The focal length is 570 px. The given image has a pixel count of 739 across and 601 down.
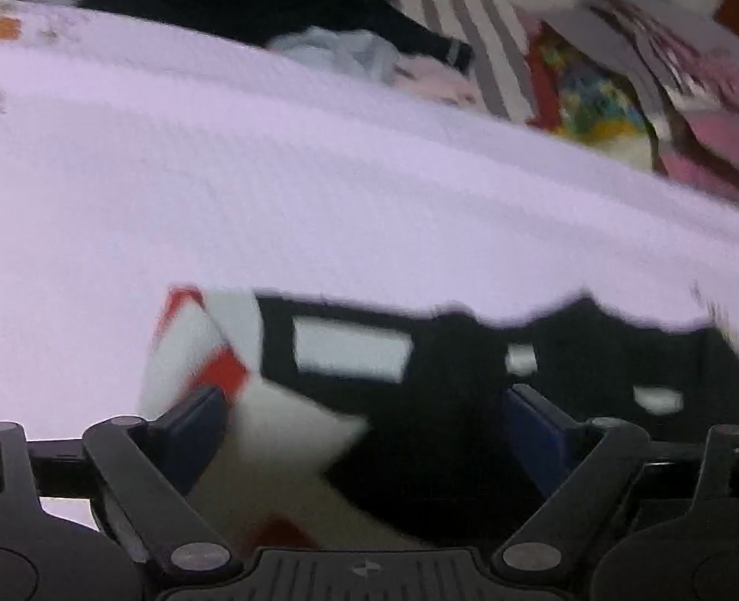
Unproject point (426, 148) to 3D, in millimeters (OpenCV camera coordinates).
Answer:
(34, -88, 323)

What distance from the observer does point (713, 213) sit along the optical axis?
1.274 ft

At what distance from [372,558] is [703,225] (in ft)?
1.333

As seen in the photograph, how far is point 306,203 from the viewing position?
26.7 centimetres

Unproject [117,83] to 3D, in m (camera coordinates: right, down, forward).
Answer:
(-0.143, -0.120, 0.281)

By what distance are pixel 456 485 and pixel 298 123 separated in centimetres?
21.2

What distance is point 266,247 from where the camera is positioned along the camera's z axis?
0.804 feet

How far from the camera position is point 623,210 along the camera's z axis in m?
0.346

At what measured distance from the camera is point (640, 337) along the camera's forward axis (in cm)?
26.8

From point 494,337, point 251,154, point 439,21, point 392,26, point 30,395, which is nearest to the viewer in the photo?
point 30,395

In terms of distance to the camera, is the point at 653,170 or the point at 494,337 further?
the point at 653,170

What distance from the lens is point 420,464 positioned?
186mm

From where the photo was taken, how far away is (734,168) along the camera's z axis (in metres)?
0.787

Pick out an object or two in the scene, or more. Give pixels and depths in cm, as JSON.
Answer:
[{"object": "bedspread", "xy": [215, 204], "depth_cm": 25.1}, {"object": "striped cloth", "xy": [501, 57], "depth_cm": 119.2}, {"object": "small garment", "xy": [443, 400], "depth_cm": 20.2}]

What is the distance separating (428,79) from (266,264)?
810 millimetres

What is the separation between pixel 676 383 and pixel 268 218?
0.713ft

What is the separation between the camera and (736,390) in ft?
0.871

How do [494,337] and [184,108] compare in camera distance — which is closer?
[494,337]
